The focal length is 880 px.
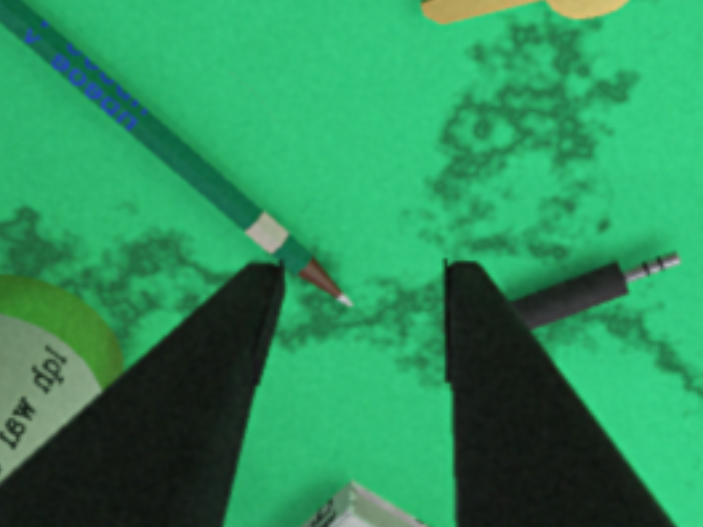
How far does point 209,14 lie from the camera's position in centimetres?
18.4

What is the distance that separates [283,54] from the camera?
7.36 inches

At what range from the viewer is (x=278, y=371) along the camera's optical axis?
235 mm

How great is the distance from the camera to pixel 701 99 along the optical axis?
0.183m

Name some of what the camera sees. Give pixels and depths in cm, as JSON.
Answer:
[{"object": "plug", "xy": [587, 291], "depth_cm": 20.4}, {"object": "pencil", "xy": [126, 110], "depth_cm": 19.1}]

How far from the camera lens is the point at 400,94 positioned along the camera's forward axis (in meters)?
0.189

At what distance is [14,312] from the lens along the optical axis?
0.214m

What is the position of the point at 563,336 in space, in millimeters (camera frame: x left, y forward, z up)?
(-54, 222, -18)

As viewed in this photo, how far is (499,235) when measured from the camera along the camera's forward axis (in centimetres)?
20.7

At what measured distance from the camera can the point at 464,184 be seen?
200 mm
